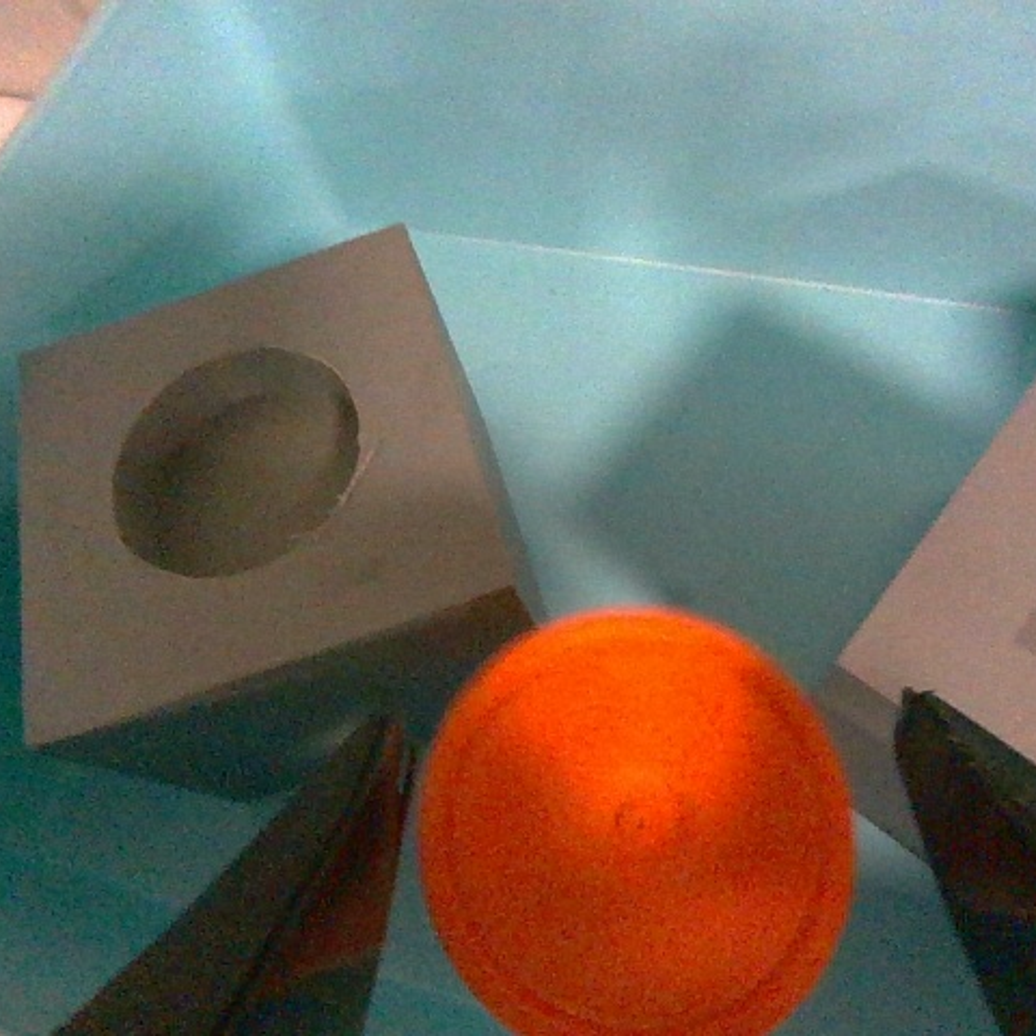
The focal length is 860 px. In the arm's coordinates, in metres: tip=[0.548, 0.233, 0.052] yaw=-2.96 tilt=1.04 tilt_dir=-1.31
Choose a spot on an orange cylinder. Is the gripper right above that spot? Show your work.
Orange cylinder: pixel (633, 823)
Spot straight below the gripper: (610, 721)
Gap right in the picture ≈ 0.002 m
Gap up in the picture ≈ -0.013 m
Picture right, in the arm's axes = (cos(yaw), sin(yaw)) = (cos(-2.96), sin(-2.96)) = (-0.984, -0.181)
Picture up, in the arm's axes = (-sin(yaw), cos(yaw)) = (0.181, -0.984)
Move = gap right × picture right + gap up × picture up = 0.002 × (-0.984, -0.181) + (-0.013) × (0.181, -0.984) = (-0.004, 0.012) m
Goal = tip + move = (0.548, 0.233) + (-0.004, 0.012) = (0.544, 0.245) m
Distance to move = √((-0.004)² + 0.012²) = 0.013 m
Lined up (within 0.02 m)? 0.013 < 0.02, so yes
